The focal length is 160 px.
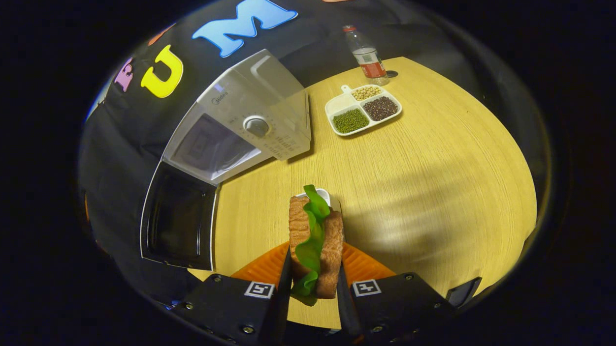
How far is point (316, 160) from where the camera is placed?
0.314 meters

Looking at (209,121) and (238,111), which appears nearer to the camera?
(238,111)

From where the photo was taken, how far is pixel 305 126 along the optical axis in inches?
12.76

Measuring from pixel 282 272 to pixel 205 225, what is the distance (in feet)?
1.599

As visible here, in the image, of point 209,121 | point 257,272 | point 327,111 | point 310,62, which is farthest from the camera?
point 310,62

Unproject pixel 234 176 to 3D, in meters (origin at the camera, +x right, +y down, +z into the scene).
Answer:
(-0.246, 0.011, 0.488)

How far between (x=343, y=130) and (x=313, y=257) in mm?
262

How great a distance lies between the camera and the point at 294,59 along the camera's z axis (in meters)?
0.409

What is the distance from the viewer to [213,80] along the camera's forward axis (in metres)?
0.434

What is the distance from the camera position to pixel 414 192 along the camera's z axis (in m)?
0.184

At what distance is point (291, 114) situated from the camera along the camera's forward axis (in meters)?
0.286

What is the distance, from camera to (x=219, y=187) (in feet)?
1.704

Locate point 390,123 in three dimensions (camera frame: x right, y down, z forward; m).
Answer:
(0.153, -0.106, 0.253)

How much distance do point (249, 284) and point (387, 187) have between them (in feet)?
0.714

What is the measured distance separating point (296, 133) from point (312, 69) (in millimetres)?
377

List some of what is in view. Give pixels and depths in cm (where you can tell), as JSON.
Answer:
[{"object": "wooden table", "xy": [437, 192], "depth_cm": 16.2}, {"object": "white microwave", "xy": [251, 126], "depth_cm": 23.8}, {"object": "white holder", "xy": [324, 195]}, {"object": "plastic bottle", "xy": [368, 57]}]

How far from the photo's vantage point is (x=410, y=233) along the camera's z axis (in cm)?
16.2

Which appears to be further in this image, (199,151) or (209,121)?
(199,151)
